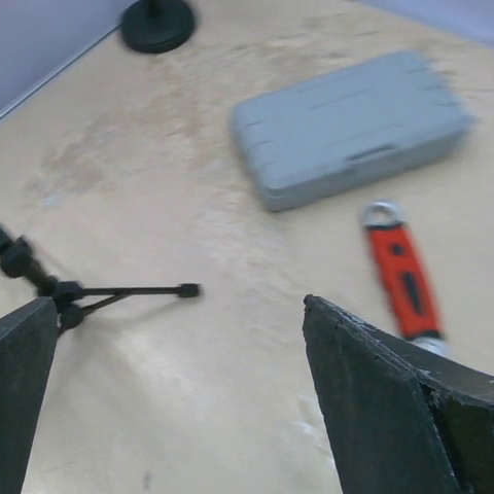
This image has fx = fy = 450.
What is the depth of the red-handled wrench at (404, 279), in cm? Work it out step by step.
True size ≈ 3.4 cm
Endpoints: (383, 287), (424, 273)
Size in the image = √((424 - 383)² + (287 - 273)²) = 43 px
Distance = focal length × true size / size in the image = 450 × 3.4 / 43 = 35.6 cm
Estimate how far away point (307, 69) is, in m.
0.52
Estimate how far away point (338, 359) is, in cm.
11.6
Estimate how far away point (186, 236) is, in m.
0.44
